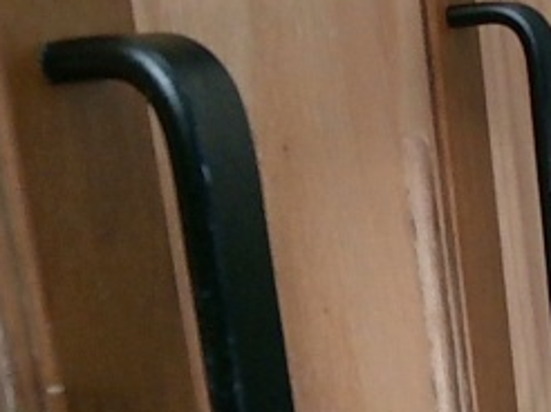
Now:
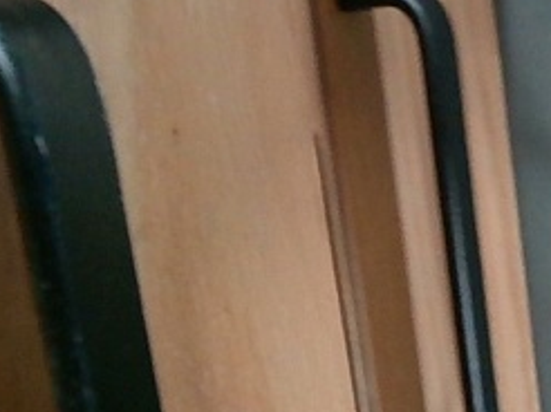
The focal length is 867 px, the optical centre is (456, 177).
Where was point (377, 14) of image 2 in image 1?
[482, 30]
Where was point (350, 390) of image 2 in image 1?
[452, 388]
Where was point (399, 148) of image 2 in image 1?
[498, 158]
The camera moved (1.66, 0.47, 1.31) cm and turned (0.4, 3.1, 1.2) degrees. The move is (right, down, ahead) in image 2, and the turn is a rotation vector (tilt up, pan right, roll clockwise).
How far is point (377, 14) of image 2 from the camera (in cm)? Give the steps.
In image 1: (482, 30)
Lens distortion: small
With the camera's turn undone = (482, 30) rotated by (-0.4, -3.1, -1.2) degrees = (432, 36)
Disparity in x = 432 - 377 = 55 px
Pixels from centre = 432 - 456 = -24 px
Depth = (focal length * move right - pixels from centre * move ahead) / disparity = (867 * 1.66 - (-24) * 1.31) / 55 = (1439.22 - (-31.44)) / 55 = 1470.66 / 55 = 26.7 cm
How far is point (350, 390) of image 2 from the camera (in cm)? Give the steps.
In image 1: (452, 388)
Lens distortion: small
With the camera's turn undone = (452, 388) rotated by (-0.4, -3.1, -1.2) degrees = (409, 395)
Disparity in x = 409 - 350 = 59 px
Pixels from centre = 409 - 456 = -47 px
Depth = (focal length * move right - pixels from centre * move ahead) / disparity = (867 * 1.66 - (-47) * 1.31) / 59 = (1439.22 - (-61.57)) / 59 = 1500.79 / 59 = 25.4 cm
